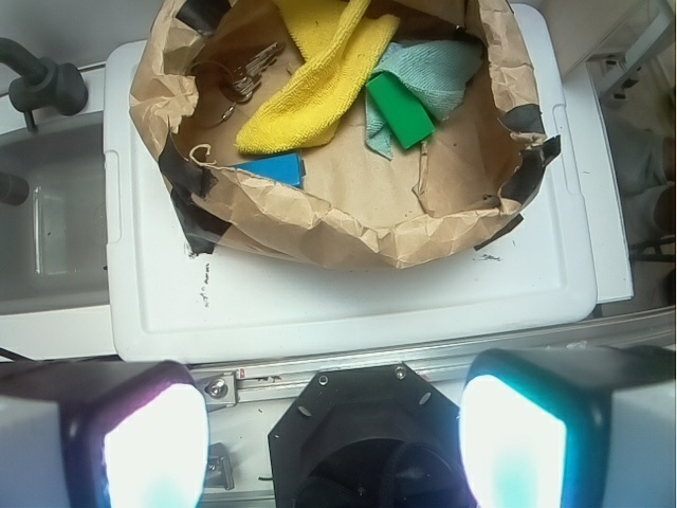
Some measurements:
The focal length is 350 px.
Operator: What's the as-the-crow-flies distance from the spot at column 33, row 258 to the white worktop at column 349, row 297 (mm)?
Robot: 320 millimetres.
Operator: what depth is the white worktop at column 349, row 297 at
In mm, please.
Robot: 284 millimetres.
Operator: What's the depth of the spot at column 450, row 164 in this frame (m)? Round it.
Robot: 0.30 metres.
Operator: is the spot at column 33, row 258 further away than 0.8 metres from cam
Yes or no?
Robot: No.
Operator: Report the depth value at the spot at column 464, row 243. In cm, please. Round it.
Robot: 19 centimetres.
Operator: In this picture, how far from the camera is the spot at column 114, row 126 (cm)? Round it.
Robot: 31 centimetres.
